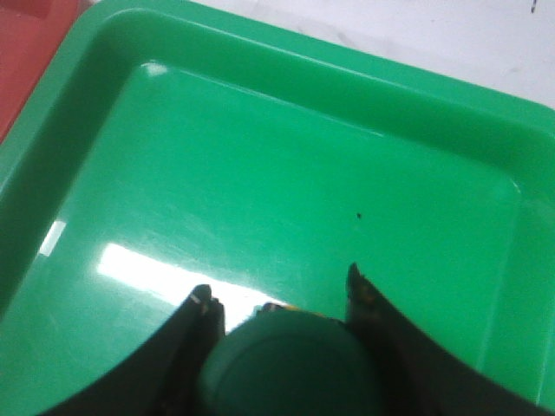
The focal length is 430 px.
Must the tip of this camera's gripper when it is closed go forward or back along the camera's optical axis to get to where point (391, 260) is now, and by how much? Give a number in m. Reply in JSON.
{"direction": "forward", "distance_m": 0.098}

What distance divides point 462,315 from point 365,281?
120 millimetres

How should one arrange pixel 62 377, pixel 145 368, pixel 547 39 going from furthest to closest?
pixel 547 39 > pixel 62 377 > pixel 145 368

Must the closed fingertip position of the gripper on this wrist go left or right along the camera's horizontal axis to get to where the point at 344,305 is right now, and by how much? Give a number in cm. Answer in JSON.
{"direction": "right", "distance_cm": 3.1}

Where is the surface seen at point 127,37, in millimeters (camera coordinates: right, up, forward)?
(-79, 87, 232)

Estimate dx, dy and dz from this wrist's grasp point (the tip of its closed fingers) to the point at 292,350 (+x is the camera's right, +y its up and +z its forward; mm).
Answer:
(0, 2, -33)

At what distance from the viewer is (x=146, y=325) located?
0.21m

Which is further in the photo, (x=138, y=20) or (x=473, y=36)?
(x=473, y=36)

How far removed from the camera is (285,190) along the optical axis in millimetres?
228

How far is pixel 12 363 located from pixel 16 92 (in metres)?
0.13

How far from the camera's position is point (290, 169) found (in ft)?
0.76

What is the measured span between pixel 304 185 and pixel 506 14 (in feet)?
0.53

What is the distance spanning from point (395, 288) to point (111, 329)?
14.0cm

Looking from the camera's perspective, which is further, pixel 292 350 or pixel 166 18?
pixel 166 18

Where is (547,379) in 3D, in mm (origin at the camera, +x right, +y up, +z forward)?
(108, -72, 170)

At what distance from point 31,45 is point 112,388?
220 mm

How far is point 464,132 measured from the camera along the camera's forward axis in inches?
8.48

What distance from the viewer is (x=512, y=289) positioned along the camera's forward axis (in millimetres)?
197

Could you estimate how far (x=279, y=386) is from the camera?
0.08 metres

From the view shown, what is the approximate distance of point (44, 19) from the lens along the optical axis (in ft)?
0.77

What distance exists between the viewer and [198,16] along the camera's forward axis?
225mm

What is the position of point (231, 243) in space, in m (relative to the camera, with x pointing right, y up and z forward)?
(-0.022, -0.024, 0.220)

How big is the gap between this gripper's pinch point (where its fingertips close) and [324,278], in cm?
10.0

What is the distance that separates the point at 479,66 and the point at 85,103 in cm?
21.9

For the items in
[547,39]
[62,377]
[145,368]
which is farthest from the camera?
[547,39]

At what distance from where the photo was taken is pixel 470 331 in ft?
0.67

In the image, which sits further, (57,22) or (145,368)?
(57,22)
